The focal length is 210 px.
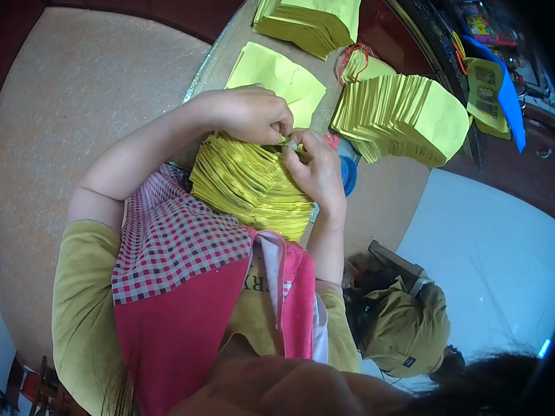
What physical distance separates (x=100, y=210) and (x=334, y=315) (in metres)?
0.347

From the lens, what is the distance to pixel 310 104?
0.377 m

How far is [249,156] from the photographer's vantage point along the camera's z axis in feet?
0.994

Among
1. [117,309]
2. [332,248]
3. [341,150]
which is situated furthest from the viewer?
[341,150]

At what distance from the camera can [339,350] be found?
8.55 inches

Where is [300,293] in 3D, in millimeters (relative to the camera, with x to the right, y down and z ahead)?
(30, 106, 249)

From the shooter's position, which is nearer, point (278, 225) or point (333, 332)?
point (333, 332)

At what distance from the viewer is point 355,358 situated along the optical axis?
21.5 cm

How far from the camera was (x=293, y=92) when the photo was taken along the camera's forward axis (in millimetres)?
338

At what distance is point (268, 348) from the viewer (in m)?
0.187

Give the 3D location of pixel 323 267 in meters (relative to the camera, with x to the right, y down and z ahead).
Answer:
(0.086, 0.107, 0.371)

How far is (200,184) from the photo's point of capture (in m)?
0.285

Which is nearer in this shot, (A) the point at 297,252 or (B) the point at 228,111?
(B) the point at 228,111

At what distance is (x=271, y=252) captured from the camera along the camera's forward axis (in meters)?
0.280

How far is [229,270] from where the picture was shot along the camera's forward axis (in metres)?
0.202

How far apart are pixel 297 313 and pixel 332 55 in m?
0.560

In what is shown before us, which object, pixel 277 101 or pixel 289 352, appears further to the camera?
pixel 277 101

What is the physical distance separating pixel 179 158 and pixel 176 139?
0.616 ft

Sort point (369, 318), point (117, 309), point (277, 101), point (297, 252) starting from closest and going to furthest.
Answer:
1. point (117, 309)
2. point (277, 101)
3. point (297, 252)
4. point (369, 318)

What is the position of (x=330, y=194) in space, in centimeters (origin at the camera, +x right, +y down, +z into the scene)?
(7.8, -1.9, 30.8)

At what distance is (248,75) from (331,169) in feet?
0.779

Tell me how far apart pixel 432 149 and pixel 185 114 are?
16.79 inches

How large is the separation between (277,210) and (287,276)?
0.104 meters
